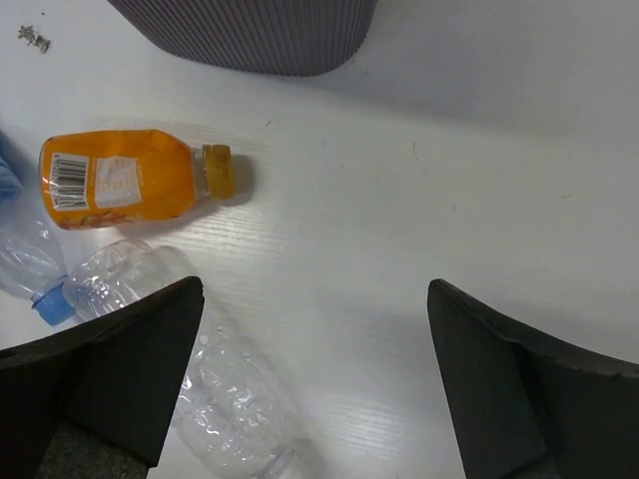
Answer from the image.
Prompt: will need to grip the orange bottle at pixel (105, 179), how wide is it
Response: It's about 6.2 cm across.

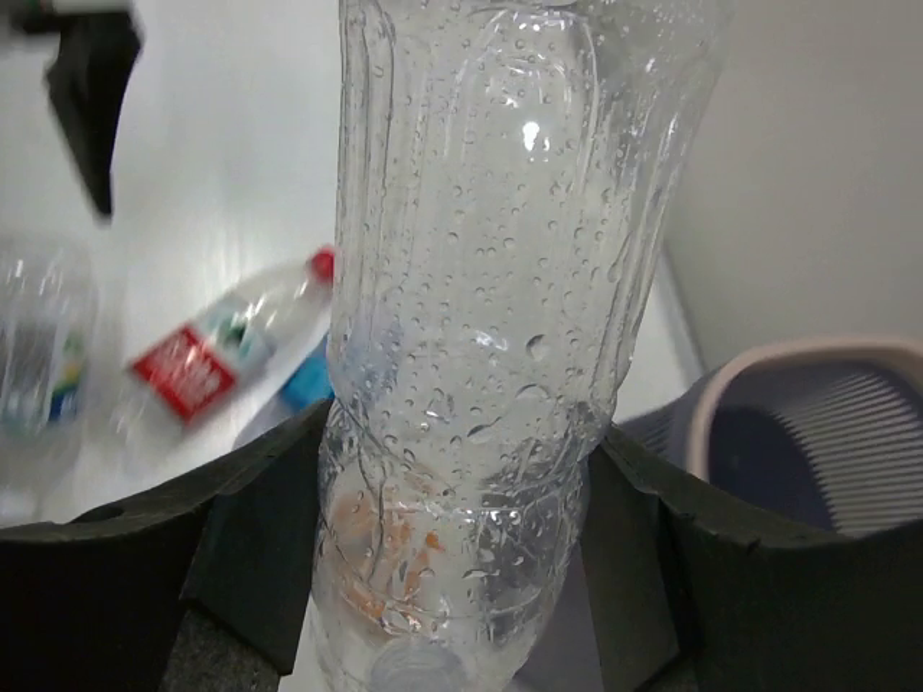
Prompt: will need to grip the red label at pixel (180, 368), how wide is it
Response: It's about 5.7 cm across.

